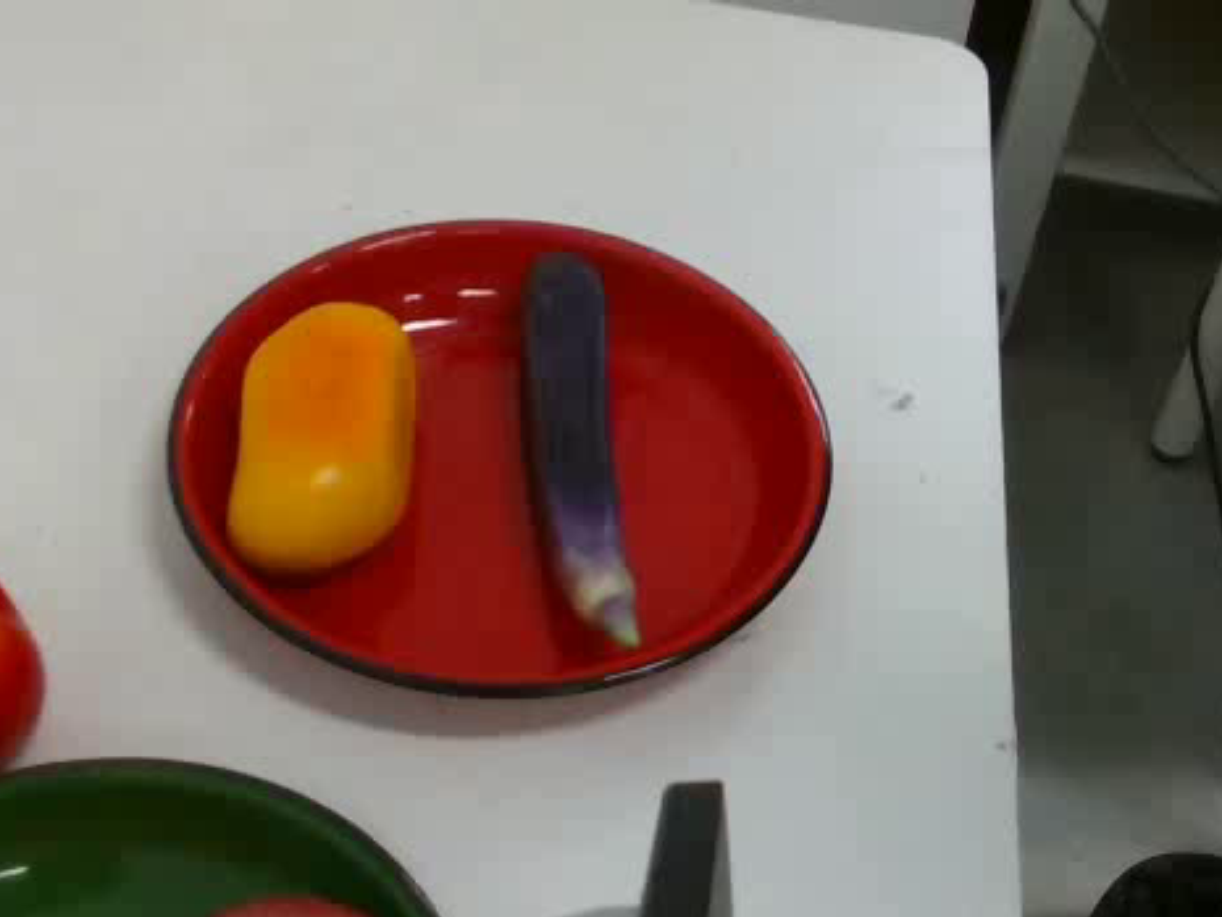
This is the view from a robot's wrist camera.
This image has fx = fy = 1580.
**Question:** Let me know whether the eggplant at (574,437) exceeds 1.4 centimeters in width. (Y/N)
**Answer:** Y

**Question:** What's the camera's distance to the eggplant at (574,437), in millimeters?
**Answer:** 599 millimeters

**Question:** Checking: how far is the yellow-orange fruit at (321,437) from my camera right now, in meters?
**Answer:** 0.568 meters

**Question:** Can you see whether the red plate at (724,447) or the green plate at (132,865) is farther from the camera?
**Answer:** The red plate

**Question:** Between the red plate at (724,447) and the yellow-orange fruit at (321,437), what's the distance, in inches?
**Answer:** 6.4 inches

